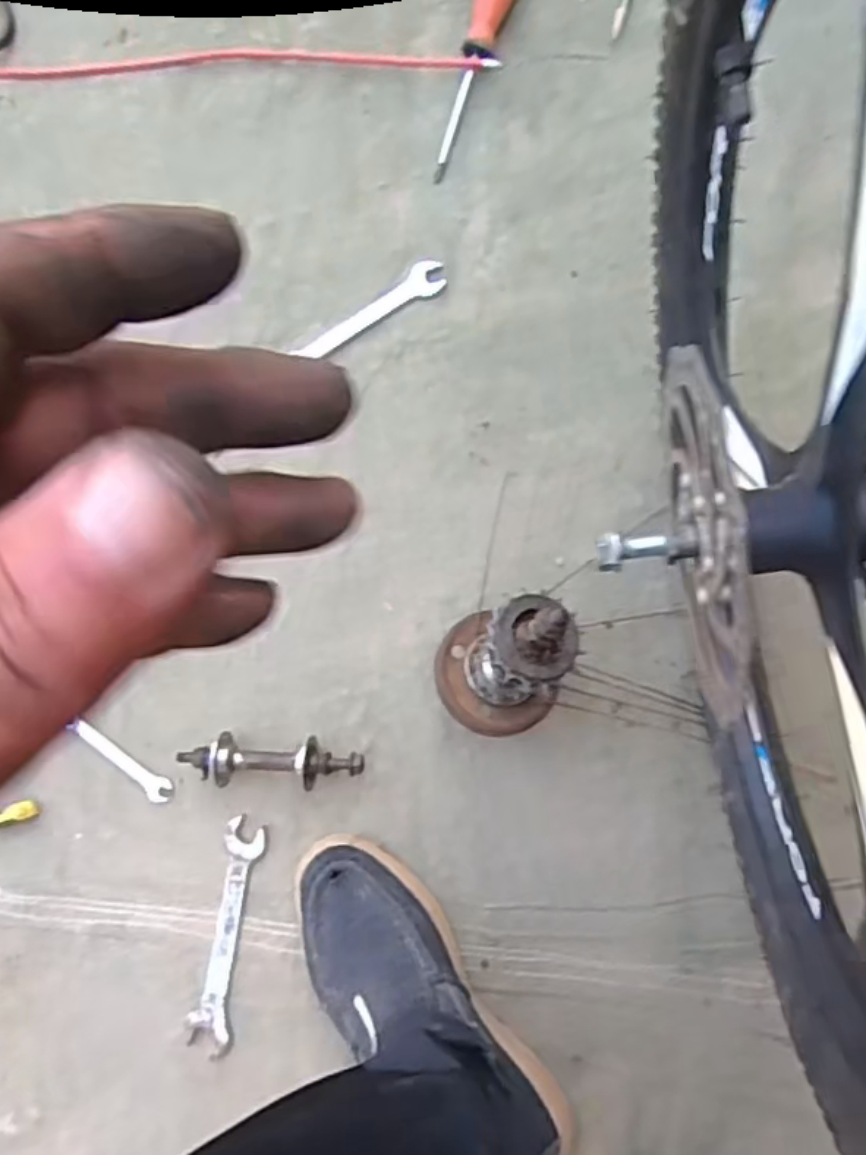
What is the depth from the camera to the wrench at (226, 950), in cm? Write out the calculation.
Edge pixels: (246, 814), (206, 1036)
Physical span parallel to the image plane ≈ 17.4 cm
Apparent span = sqrt((246 - 206)^2 + (1036 - 814)^2) = 226 px
Focal length ≈ 860 px
Distance from the camera = focal length * physical span / apparent span = 860 * 17.4 / 226 = 66.2 cm
